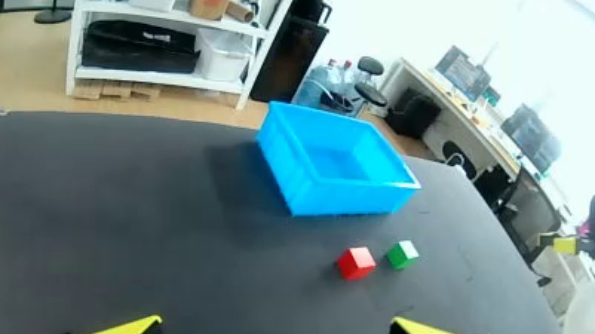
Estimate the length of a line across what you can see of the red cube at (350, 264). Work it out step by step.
Physical size: about 4.6 cm
Endpoints: (338, 271), (371, 254)
Size in pixels = sqrt((371 - 338)^2 + (271 - 254)^2) = 37 px
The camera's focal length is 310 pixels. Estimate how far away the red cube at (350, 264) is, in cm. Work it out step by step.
Depth = focal length * physical size / size in pixels = 310 * 4.6 / 37 = 38.5 cm
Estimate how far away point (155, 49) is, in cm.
153.8
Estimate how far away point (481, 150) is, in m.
2.528
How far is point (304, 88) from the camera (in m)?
2.267
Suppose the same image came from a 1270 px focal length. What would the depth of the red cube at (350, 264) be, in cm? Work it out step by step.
Depth = focal length * physical size / size in pixels = 1270 * 4.6 / 37 = 157.9 cm
